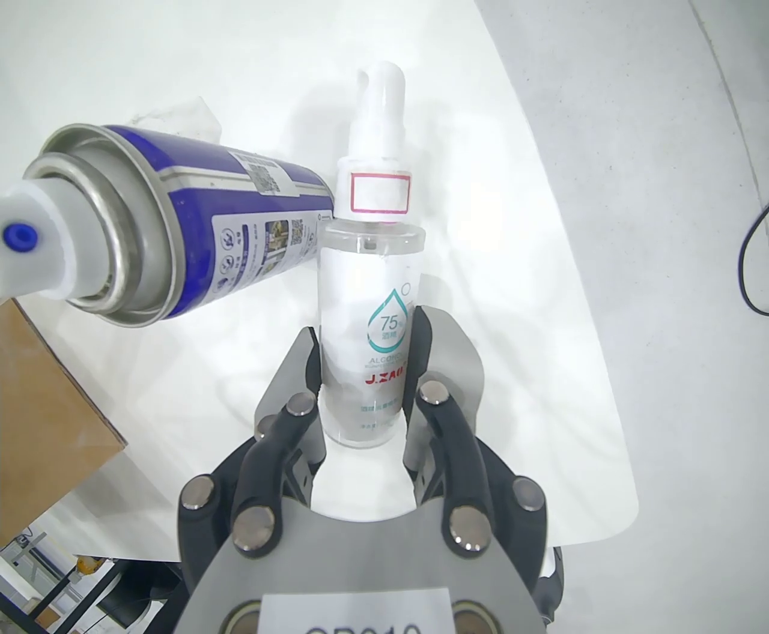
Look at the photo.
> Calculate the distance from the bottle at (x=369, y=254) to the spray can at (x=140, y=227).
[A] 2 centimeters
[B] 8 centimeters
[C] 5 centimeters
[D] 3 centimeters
C
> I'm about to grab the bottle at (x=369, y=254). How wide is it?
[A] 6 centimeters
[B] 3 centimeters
B
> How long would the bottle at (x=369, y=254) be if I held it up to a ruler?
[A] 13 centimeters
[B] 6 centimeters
A
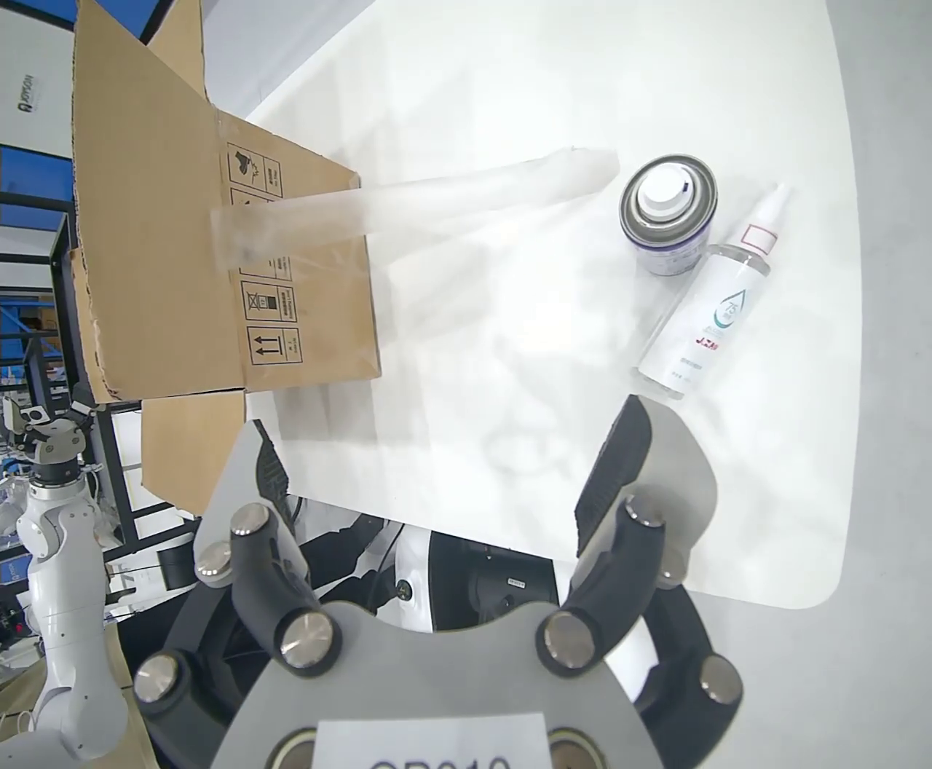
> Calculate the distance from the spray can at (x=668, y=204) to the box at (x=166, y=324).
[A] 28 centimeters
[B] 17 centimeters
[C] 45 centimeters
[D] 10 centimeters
A
